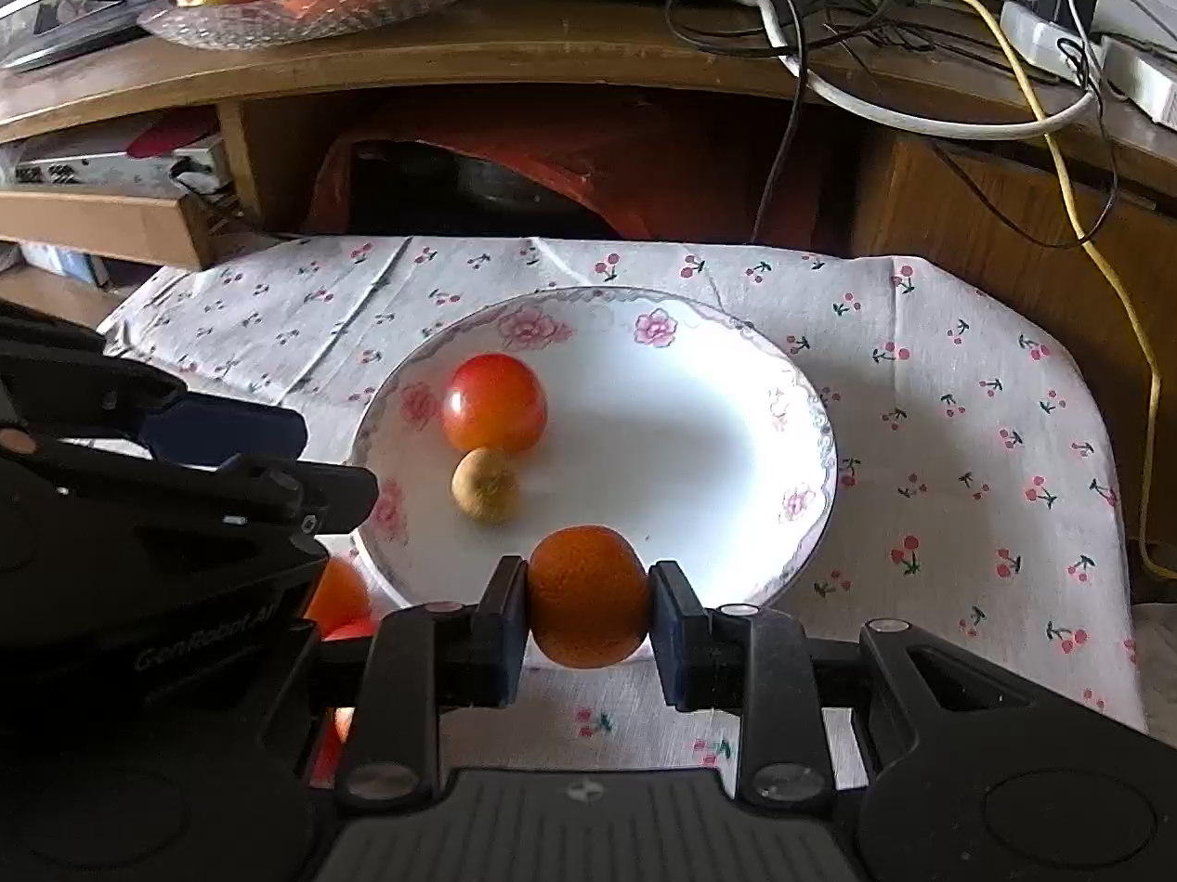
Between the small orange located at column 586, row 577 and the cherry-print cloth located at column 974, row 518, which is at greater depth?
The cherry-print cloth
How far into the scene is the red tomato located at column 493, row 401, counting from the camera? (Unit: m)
0.26 m
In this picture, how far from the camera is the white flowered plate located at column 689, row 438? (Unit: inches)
11 in
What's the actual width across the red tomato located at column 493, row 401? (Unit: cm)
4 cm
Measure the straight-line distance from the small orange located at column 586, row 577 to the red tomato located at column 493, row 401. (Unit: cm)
14 cm
